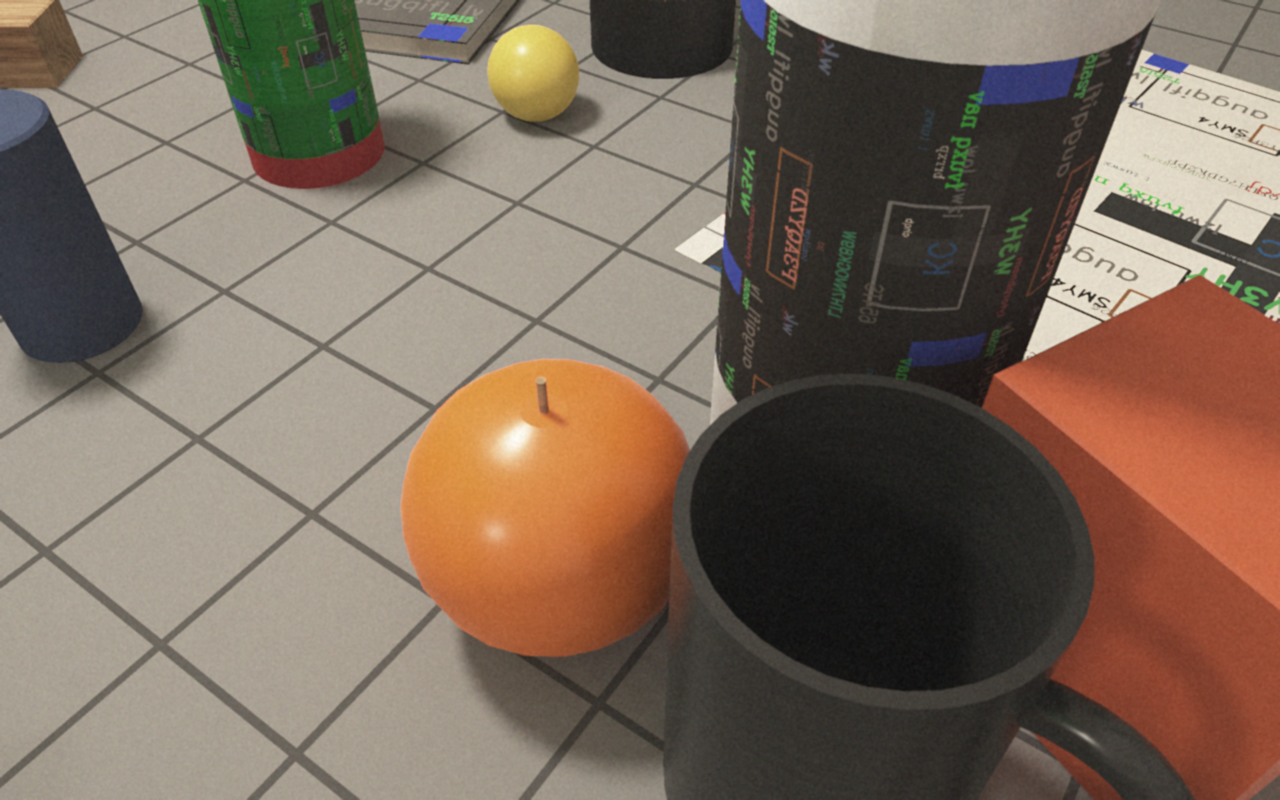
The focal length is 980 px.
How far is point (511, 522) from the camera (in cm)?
22.3
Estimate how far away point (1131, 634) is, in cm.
20.9
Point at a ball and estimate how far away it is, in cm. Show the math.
Position in the image: (533, 73)
Opposite edges: (533, 25), (533, 121)
Apparent size = 121 - 25 = 96 px
True size ≈ 4.2 cm
Depth = focal length · true size / apparent size = 980 · 4.2 / 96 = 42.9 cm
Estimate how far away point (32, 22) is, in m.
0.47
